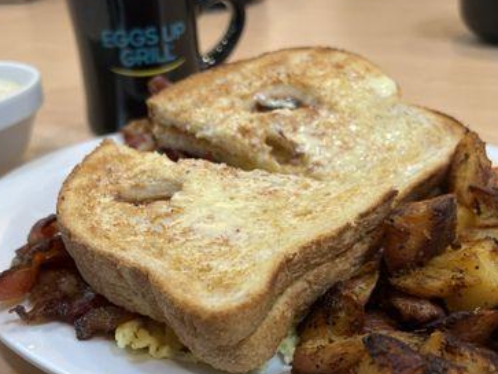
1. I want the one farther from the camera, the mug handle @ <232, 26> or the toasted bread slice @ <214, 245>.
mug handle
2. How far away does the roasted potato chunk @ <465, 277> sit from the point where this was shot in centimeters? Leave out the unit.
35.4
